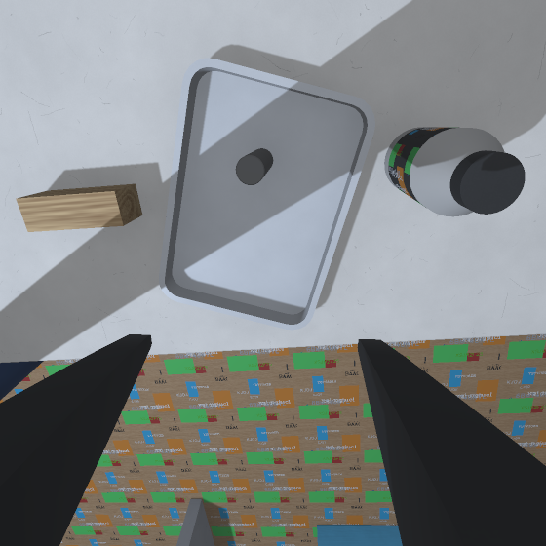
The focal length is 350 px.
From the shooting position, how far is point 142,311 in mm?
364

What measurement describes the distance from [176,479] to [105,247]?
57.66 inches

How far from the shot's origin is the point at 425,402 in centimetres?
7.6

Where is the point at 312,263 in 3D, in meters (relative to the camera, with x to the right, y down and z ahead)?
(0.037, -0.009, 0.325)

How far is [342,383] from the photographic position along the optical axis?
1.214m

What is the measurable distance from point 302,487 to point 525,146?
1515 millimetres

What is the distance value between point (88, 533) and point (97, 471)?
0.461 meters

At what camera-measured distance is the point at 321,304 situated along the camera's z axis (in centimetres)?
34.5

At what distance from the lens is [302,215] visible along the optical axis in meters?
0.309

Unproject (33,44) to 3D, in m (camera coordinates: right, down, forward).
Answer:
(-0.189, -0.180, 0.275)

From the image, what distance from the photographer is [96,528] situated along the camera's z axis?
1653 millimetres

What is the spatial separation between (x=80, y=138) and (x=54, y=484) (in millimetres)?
307

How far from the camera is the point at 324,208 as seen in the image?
0.999 feet

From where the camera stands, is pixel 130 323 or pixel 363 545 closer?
pixel 130 323

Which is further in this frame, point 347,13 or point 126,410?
point 126,410

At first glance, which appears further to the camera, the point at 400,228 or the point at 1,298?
the point at 1,298

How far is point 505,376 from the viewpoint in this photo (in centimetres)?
115.2
